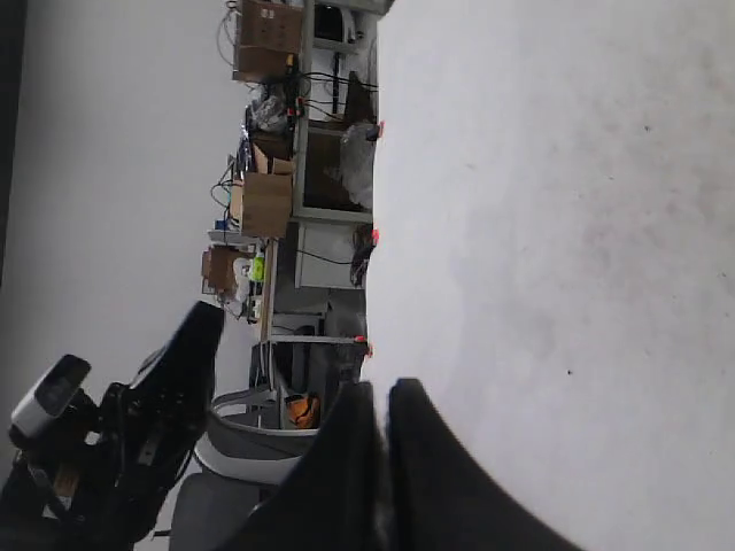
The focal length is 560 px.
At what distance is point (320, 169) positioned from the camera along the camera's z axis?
9.739 ft

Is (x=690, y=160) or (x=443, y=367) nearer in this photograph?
(x=690, y=160)

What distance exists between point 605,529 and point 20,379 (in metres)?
4.015

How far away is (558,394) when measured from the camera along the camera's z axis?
0.346m

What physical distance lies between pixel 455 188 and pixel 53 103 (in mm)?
3658

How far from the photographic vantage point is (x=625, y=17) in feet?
1.028

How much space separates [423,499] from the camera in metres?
0.076

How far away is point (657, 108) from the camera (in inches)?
11.30

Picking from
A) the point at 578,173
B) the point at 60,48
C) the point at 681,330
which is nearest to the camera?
the point at 681,330

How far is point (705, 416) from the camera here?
24.7 cm

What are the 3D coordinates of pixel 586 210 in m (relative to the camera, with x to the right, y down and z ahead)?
(0.128, -0.024, 0.336)

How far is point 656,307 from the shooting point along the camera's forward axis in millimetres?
279

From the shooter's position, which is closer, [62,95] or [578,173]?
[578,173]

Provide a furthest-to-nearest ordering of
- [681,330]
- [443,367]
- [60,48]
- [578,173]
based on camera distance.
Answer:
[60,48]
[443,367]
[578,173]
[681,330]

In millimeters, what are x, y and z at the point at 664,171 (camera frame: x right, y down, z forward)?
(145, -39, 280)

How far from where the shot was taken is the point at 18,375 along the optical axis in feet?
11.570

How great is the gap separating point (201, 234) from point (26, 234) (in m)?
1.039

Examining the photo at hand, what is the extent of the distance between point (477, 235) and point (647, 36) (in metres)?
0.205

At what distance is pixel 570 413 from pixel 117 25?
384.0cm

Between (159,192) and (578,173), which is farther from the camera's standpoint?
(159,192)

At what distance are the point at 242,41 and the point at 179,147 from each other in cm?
129.0

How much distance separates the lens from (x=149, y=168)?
11.598 feet

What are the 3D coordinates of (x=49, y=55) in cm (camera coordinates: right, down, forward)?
(-193.8, -118.7, 344.4)
